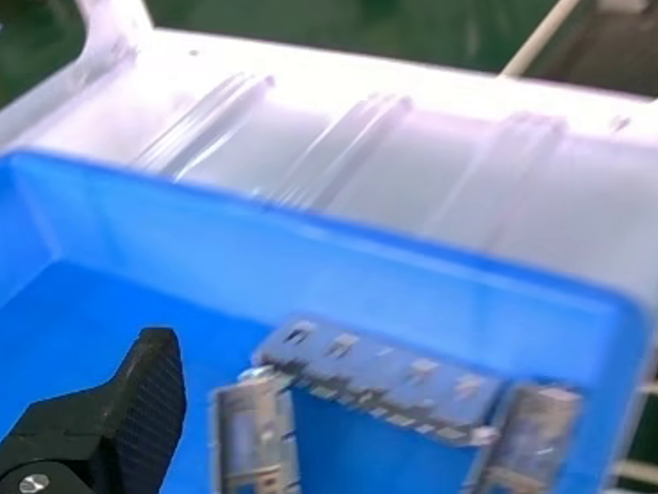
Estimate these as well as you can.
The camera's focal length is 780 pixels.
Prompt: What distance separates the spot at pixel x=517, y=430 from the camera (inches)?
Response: 12.5 in

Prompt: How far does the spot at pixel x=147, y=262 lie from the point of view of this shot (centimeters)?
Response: 43.4 cm

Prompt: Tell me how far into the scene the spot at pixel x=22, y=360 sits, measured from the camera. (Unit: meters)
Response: 0.410 m

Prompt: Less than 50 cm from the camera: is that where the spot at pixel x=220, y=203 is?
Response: Yes

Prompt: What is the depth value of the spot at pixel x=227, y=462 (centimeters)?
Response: 32.4 cm

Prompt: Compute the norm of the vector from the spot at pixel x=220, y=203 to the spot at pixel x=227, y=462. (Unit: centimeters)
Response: 12.7 cm

